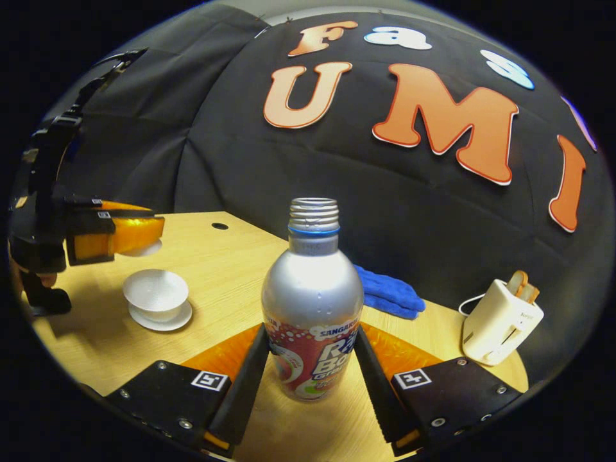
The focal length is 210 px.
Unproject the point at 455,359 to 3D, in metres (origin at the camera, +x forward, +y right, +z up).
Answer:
(0.063, 0.073, -0.072)

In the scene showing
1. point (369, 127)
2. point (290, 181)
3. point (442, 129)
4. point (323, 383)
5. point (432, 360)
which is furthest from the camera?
point (290, 181)

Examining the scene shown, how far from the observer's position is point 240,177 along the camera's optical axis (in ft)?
2.210

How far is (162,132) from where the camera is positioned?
0.629 meters

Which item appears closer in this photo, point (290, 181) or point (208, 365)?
point (208, 365)

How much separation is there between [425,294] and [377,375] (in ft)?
1.600

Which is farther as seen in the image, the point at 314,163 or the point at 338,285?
the point at 314,163

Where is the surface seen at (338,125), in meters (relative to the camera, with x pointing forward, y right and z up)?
(0.474, 0.079, 0.315)

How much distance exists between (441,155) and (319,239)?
1.448 feet

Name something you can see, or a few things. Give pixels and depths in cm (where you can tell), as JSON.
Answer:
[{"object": "lid", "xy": [143, 248]}, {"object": "table", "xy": [217, 269]}, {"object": "bottle", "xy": [311, 301], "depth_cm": 9.0}]

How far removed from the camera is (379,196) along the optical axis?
18.40 inches

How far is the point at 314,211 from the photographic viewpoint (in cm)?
9.6

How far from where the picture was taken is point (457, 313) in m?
0.418

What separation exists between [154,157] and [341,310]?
963 millimetres

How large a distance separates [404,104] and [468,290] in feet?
1.816

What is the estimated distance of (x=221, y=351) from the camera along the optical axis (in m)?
0.095

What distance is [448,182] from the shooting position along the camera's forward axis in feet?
1.209

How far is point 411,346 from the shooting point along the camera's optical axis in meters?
0.093
